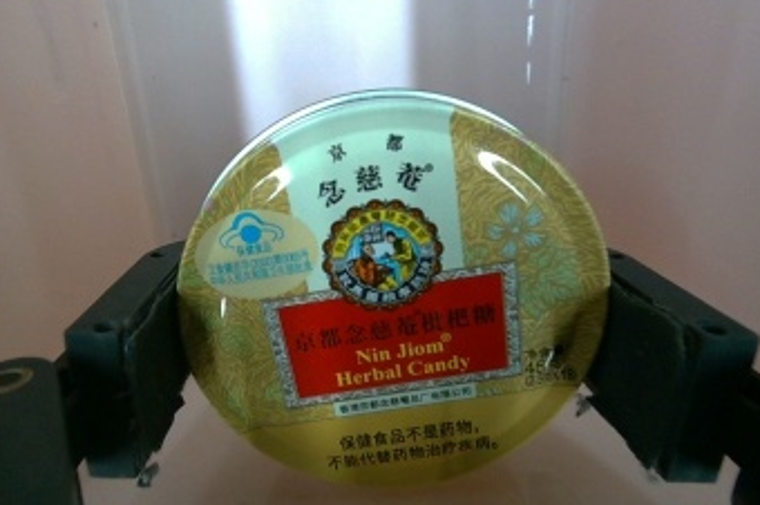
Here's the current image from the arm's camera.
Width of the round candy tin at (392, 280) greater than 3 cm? yes
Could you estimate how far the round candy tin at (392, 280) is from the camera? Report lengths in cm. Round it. 7
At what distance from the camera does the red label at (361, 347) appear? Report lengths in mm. 72
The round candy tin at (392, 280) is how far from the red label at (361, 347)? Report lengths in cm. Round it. 1
